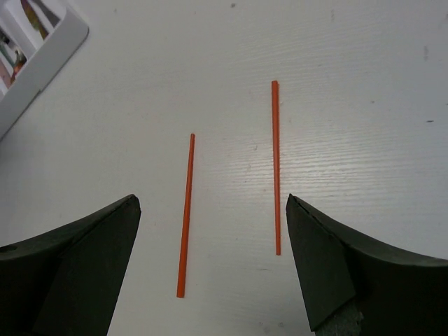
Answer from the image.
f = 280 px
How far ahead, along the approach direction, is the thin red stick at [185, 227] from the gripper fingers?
Around 0.067 metres.
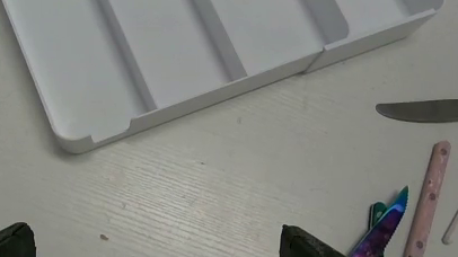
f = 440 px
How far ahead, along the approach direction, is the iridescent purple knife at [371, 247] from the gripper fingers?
Around 0.112 metres.
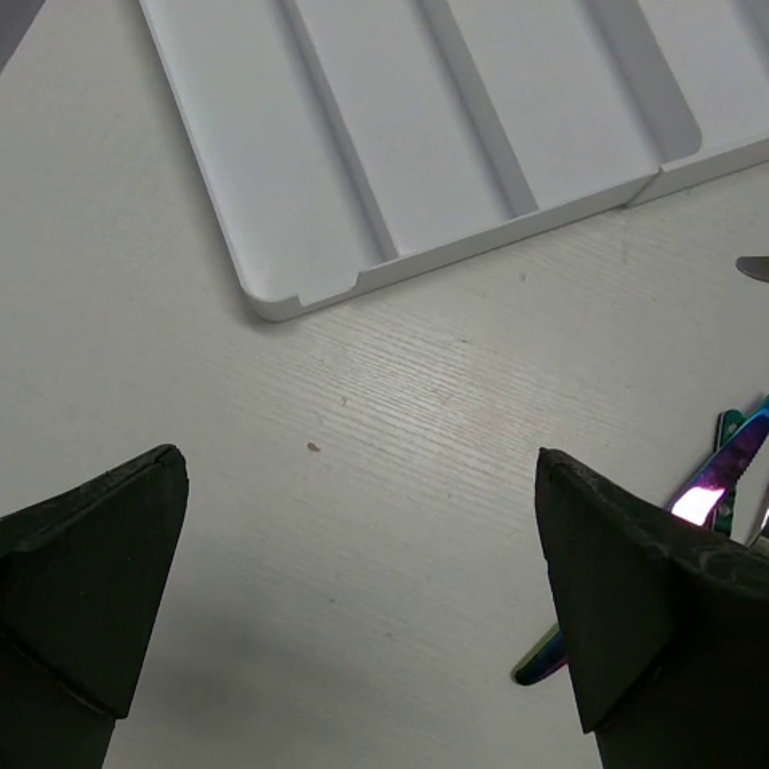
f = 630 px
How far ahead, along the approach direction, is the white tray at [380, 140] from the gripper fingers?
Around 0.260 metres.
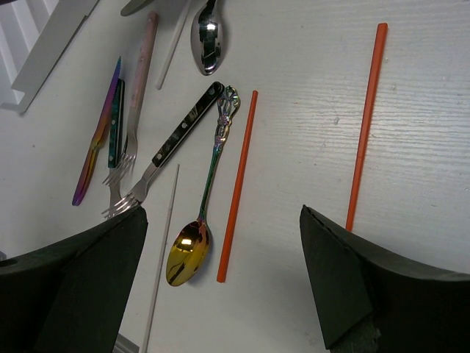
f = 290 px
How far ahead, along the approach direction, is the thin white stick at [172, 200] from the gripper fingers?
Around 0.105 metres.
